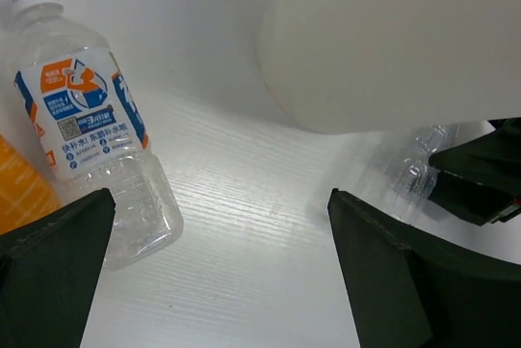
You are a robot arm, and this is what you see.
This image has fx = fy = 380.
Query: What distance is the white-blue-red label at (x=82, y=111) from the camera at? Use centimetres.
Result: Estimated at 23.0 centimetres.
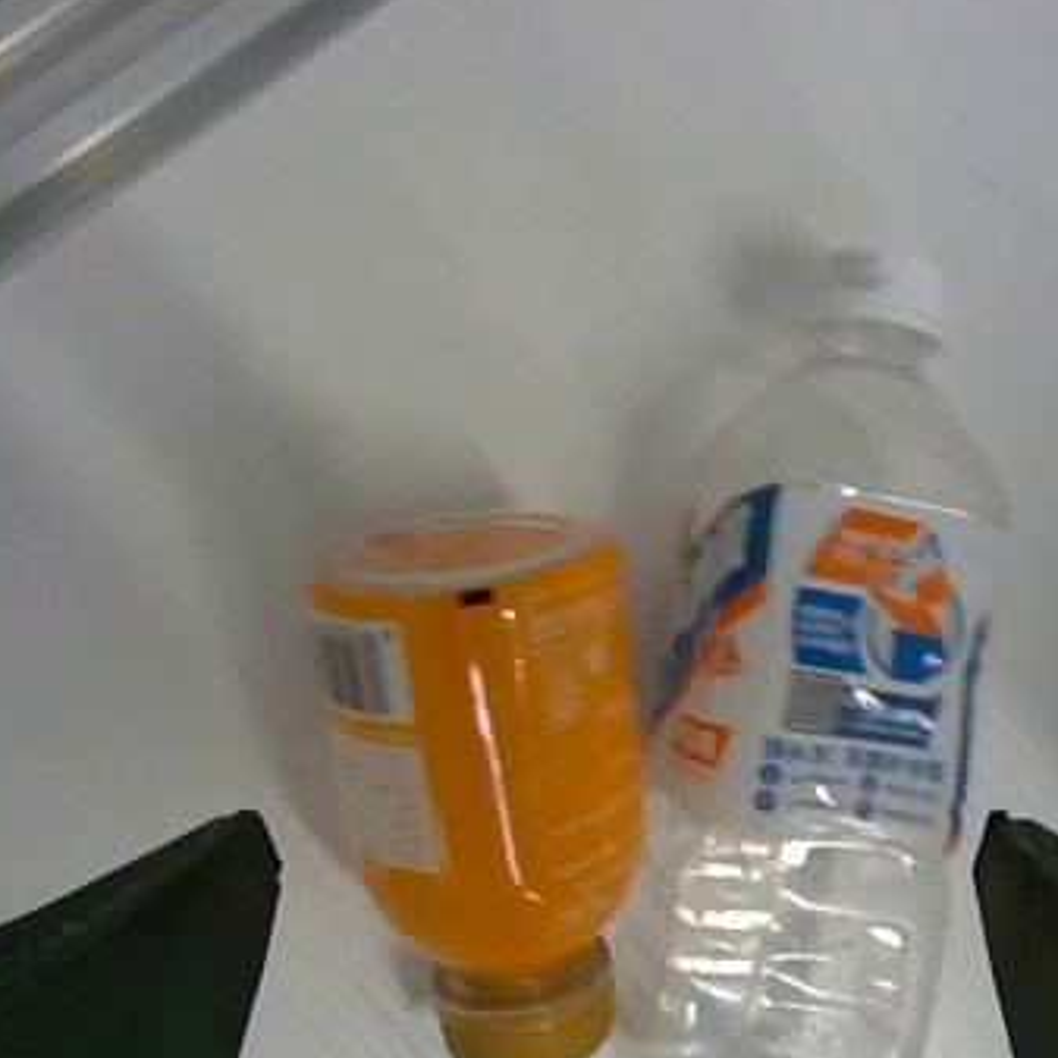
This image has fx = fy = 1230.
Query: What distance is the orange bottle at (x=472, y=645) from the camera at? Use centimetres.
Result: Estimated at 22.1 centimetres.
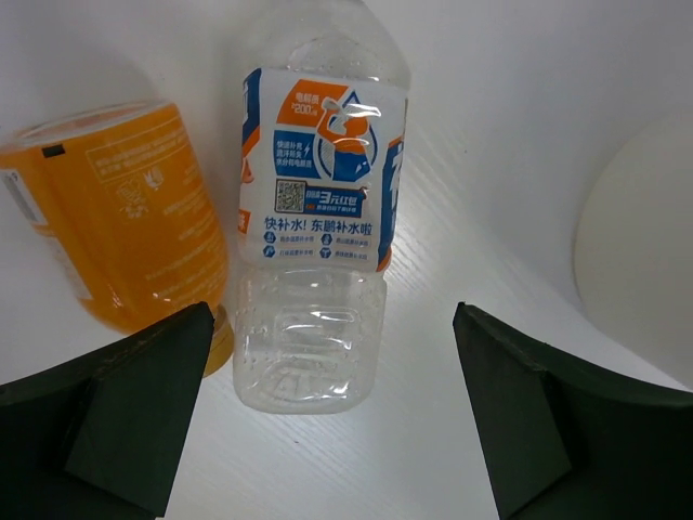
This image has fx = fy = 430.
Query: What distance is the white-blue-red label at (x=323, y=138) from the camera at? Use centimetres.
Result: Estimated at 15.0 centimetres.
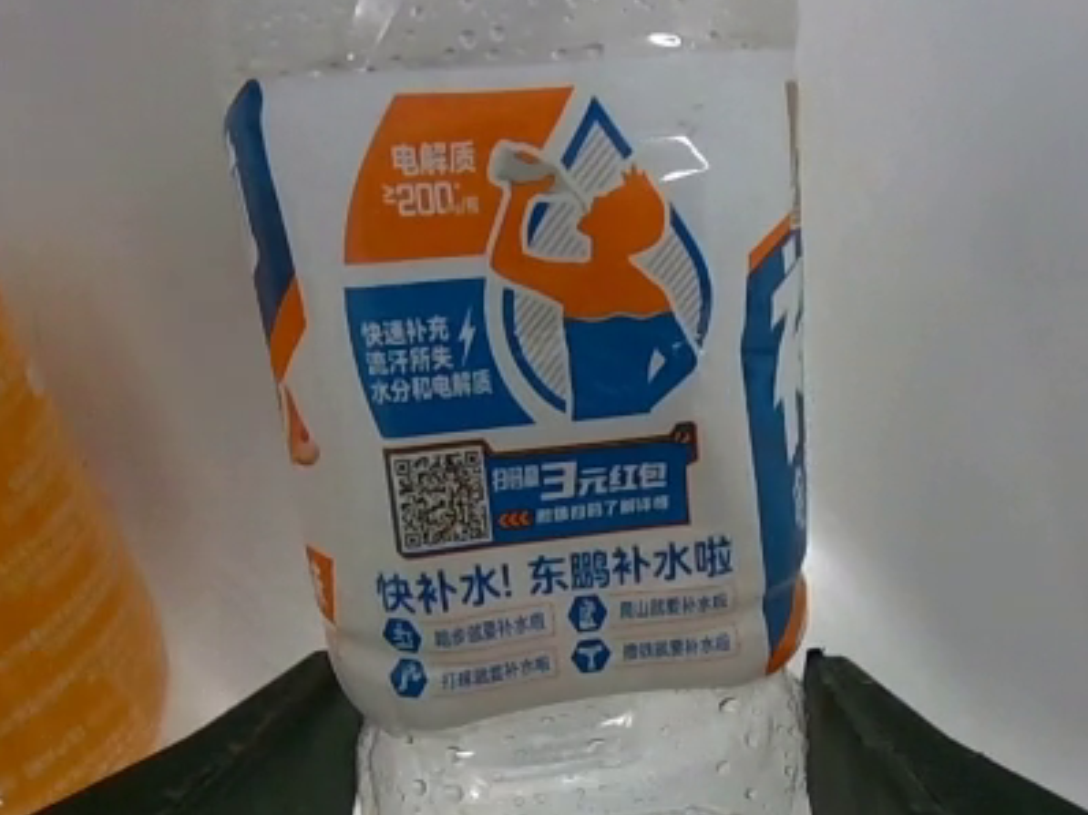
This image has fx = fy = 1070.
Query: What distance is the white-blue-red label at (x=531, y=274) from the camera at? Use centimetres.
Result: Estimated at 11.5 centimetres.
